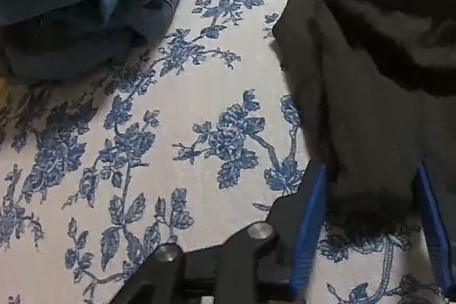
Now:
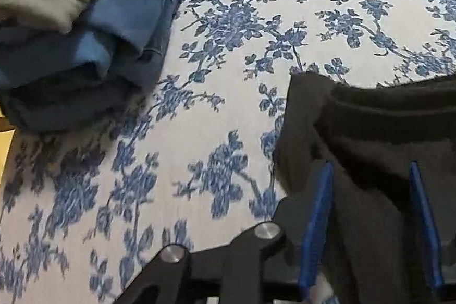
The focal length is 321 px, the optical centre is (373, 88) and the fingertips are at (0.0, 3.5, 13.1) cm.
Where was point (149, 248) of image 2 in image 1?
[139, 220]
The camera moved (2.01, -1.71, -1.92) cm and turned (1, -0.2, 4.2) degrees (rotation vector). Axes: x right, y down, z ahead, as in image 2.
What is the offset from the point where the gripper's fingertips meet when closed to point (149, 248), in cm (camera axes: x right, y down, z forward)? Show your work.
In image 1: (139, 220)
Lens distortion: too large to triangulate
Depth by eye ~ 11.8 cm
Right of the camera ~ -11.4 cm
Down from the camera ~ 8.2 cm
Offset = (right, down, depth) - fingertips = (-11.4, 8.2, 11.8) - (0.0, 3.5, 13.1) = (-11.4, 4.7, -1.3) cm
Between the fingers? no
